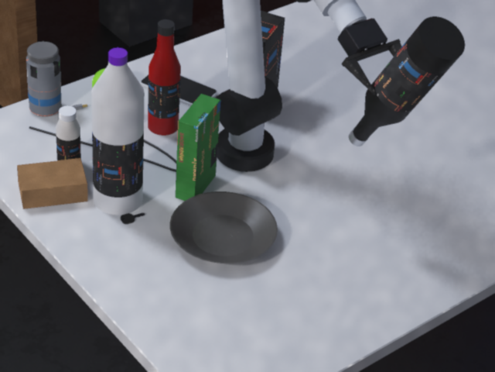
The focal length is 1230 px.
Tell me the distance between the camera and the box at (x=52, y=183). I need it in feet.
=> 7.1
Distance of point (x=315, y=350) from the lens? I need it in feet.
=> 6.4
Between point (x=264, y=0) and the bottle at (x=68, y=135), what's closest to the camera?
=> bottle at (x=68, y=135)
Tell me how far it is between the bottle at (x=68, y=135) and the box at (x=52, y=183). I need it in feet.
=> 0.3
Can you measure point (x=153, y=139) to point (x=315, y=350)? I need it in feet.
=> 2.0
